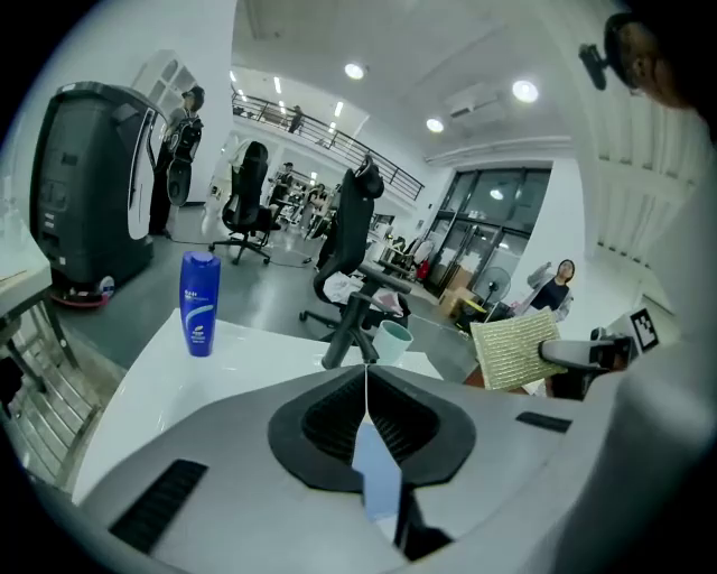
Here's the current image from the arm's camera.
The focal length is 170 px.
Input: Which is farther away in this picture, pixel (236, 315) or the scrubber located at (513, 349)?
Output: Pixel (236, 315).
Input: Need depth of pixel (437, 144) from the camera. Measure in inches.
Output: Roughly 177.5in.
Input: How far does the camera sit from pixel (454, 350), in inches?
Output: Roughly 81.0in.
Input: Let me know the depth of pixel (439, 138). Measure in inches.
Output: Roughly 166.0in.
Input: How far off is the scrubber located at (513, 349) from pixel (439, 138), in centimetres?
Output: Roughly 674.4cm.
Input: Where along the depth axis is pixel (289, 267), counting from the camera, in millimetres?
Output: Roughly 1984mm.
